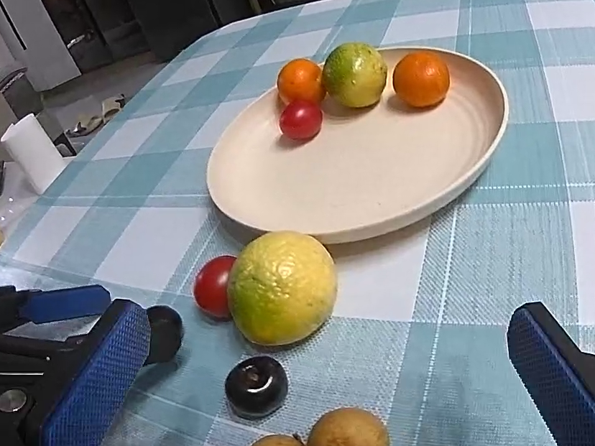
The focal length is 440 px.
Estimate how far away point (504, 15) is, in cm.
41.3
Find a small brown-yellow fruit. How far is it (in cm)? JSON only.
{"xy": [346, 445], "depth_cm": 13.6}
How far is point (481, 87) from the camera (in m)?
0.29
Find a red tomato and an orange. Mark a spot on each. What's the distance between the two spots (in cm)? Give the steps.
Red tomato: pixel (210, 286), depth ~ 21.7 cm
Orange: pixel (422, 79), depth ~ 30.0 cm
Offset in the image plane ~ 17.9 cm
Depth offset = 30.0 - 21.7 = 8.3 cm
Straight-line distance = sqrt(offset in the image plane**2 + depth offset**2) = sqrt(17.9**2 + 8.3**2) = 19.7 cm
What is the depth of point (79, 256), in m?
0.32
